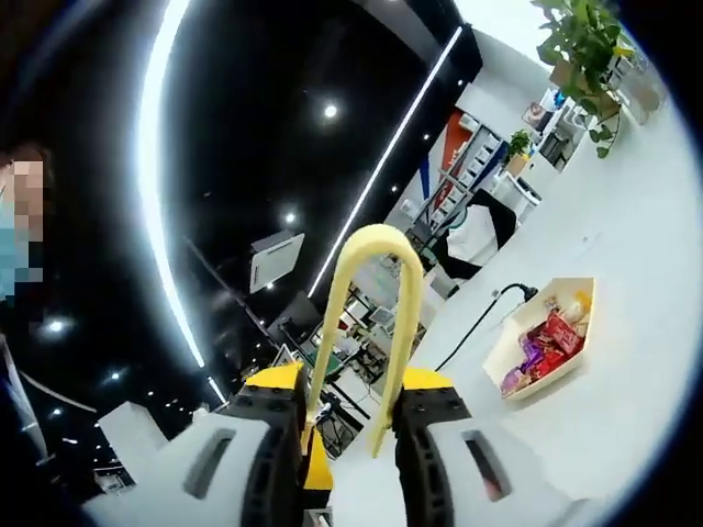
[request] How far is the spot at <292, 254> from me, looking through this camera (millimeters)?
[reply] It's about 3490 mm away.
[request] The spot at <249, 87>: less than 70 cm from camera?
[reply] No
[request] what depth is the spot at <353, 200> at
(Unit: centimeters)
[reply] Around 424.5 cm.
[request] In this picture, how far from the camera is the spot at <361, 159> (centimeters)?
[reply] Depth: 357.8 cm.
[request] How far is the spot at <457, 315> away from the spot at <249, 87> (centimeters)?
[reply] Estimated: 234.8 cm.
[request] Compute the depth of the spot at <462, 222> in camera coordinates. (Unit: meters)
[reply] Somewhere near 1.066 m.
